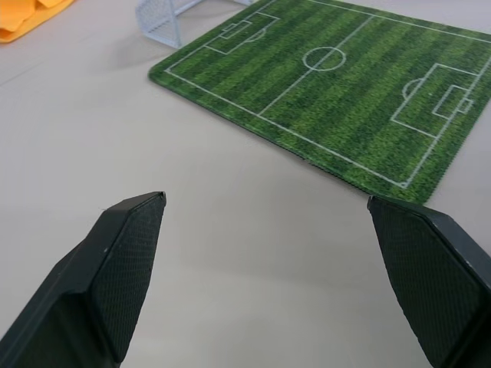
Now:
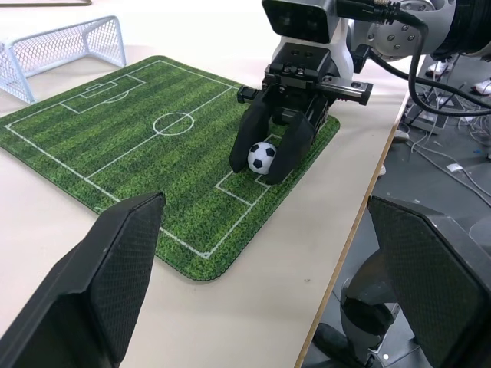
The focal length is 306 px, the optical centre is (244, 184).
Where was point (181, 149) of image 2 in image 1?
[341, 83]
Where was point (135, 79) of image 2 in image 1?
[267, 16]
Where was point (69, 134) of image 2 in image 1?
[225, 74]
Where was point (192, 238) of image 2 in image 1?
[383, 169]
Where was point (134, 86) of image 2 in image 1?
[269, 23]
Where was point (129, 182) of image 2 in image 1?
[301, 118]
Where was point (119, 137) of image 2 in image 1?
[274, 75]
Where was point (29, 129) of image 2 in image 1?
[187, 71]
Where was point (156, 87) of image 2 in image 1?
[291, 22]
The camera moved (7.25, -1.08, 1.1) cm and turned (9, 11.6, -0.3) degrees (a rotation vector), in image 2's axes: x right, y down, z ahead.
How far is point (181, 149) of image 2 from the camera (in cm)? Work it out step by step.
Match in image 1: (341, 83)
Lens distortion: small
Corrected for the turn = (341, 83) rotated by (-9, -11.6, 0.3) degrees = (274, 137)
Disparity in x = 274 - 181 = 93 px
Pixels from centre = 274 - 244 = 30 px
Depth = (focal length * move right - pixels from centre * move ahead) / disparity = (306 * 7.25 - 30 * 1.1) / 93 = (2218.5 - 33) / 93 = 2185.5 / 93 = 23.5 cm
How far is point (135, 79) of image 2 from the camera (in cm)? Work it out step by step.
Match in image 1: (267, 16)
Lens distortion: small
Corrected for the turn = (267, 16) rotated by (-9, -11.6, 0.3) degrees = (206, 73)
Disparity in x = 206 - 135 = 71 px
Pixels from centre = 206 - 244 = -38 px
Depth = (focal length * move right - pixels from centre * move ahead) / disparity = (306 * 7.25 - (-38) * 1.1) / 71 = (2218.5 - (-41.8)) / 71 = 2260.3 / 71 = 31.8 cm
